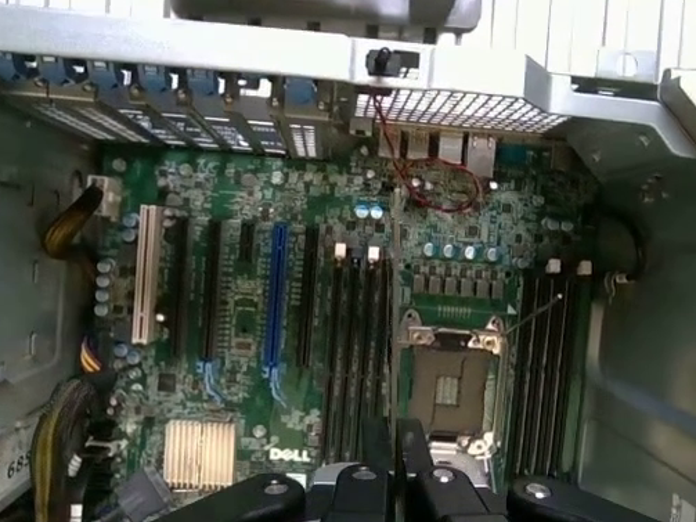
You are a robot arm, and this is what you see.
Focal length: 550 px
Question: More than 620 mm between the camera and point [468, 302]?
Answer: nope

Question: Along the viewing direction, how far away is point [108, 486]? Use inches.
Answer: 13.6 in

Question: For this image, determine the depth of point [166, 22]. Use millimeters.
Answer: 197 mm

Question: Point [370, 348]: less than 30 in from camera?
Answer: yep

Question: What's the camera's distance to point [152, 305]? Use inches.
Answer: 13.5 in

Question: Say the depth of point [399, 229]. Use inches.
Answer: 13.8 in

